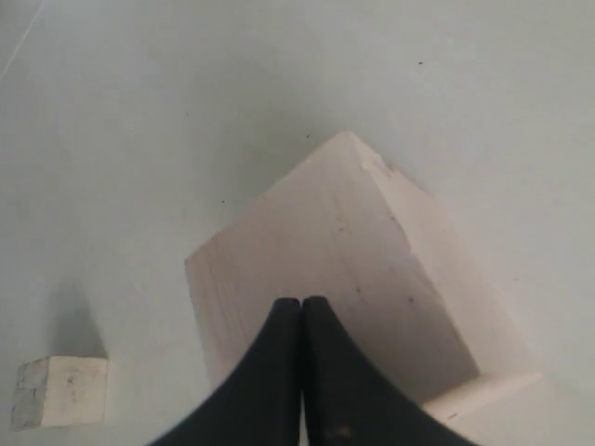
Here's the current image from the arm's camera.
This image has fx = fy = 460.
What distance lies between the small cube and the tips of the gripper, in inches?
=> About 9.2 in
